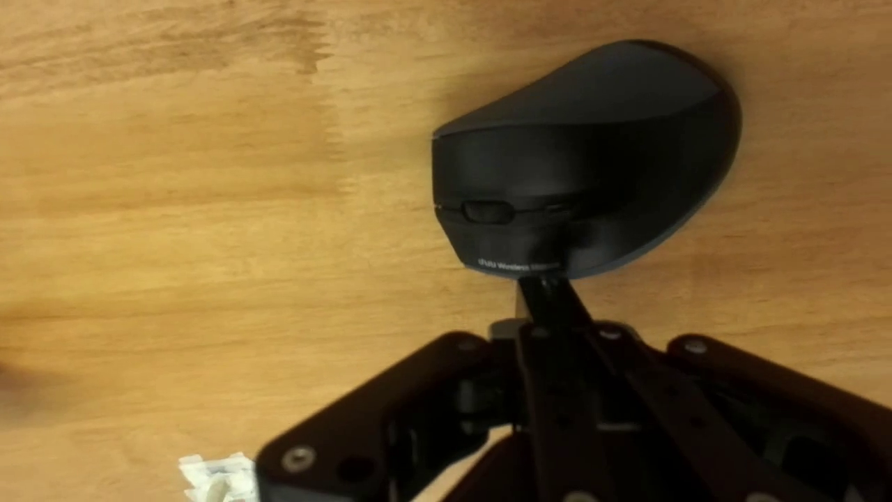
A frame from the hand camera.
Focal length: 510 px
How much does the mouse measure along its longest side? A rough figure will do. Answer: The overall length of the mouse works out to 4 inches.
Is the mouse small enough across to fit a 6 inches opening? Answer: Yep
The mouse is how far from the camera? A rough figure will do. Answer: Judging by eye, the mouse is 6 inches from the camera.
